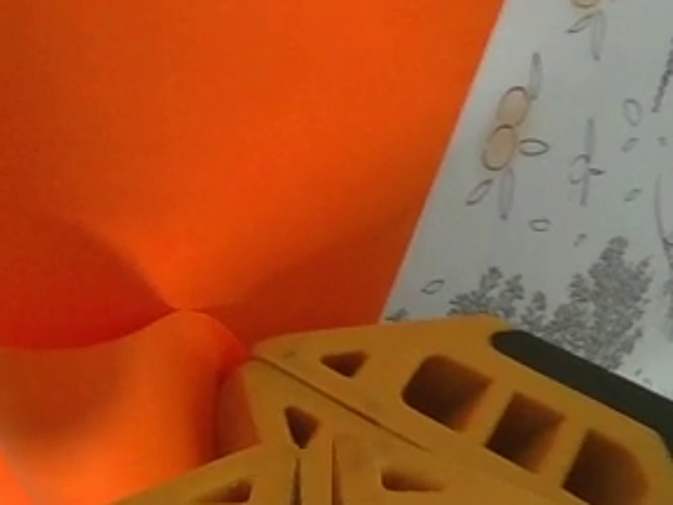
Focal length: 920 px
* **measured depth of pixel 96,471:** 5 in.
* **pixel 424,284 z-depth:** 7 in.
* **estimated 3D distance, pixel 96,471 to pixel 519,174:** 4 in.
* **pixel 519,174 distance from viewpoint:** 7 in.
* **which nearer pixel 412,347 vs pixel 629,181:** Pixel 412,347.
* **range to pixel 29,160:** 4 in.
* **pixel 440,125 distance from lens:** 6 in.
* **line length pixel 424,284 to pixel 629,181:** 3 in.
